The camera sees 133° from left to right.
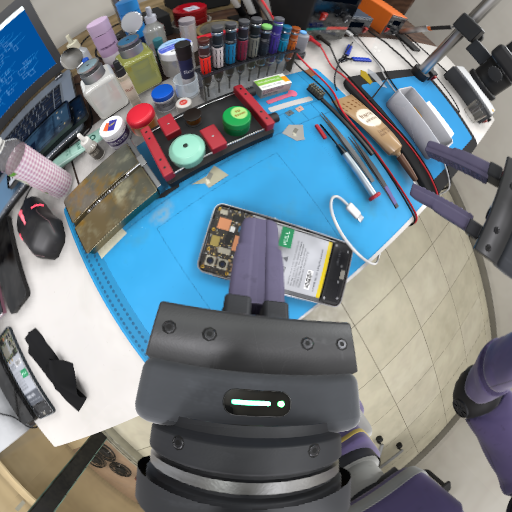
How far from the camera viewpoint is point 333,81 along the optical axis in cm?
27.0

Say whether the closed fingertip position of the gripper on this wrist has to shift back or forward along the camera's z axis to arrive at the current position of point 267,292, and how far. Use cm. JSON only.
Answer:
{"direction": "back", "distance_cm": 4.0}

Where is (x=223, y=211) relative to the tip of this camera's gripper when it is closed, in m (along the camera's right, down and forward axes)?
(-0.036, -0.031, 0.097)

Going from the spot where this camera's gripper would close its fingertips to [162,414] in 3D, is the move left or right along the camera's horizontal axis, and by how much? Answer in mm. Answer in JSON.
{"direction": "left", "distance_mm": 26}

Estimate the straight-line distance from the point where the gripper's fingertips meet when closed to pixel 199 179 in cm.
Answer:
14.1

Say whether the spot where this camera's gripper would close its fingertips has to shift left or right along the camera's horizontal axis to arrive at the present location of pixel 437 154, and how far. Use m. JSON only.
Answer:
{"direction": "right", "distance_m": 0.134}

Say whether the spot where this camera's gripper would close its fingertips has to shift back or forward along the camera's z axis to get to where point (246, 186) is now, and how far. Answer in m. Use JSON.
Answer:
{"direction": "forward", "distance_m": 0.108}

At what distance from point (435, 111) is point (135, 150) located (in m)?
0.561

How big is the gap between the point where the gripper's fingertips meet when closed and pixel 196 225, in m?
0.120

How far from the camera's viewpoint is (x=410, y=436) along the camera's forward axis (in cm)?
104.8

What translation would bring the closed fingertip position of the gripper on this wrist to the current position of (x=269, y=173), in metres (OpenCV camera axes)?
(0.014, -0.079, 0.112)

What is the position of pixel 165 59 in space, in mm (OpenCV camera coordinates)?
(-127, -277, 202)

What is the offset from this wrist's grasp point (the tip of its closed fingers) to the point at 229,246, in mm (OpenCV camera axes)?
(-29, 6, 96)

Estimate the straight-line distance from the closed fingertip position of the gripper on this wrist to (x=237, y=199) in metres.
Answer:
0.118

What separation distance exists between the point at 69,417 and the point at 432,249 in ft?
5.875

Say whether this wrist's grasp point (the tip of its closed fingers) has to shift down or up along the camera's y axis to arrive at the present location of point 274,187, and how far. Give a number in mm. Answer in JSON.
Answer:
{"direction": "up", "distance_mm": 62}

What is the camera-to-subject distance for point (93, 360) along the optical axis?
206mm

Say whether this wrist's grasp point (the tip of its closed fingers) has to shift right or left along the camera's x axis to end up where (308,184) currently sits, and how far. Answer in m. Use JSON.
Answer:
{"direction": "right", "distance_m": 0.061}

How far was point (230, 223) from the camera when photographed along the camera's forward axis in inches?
8.89
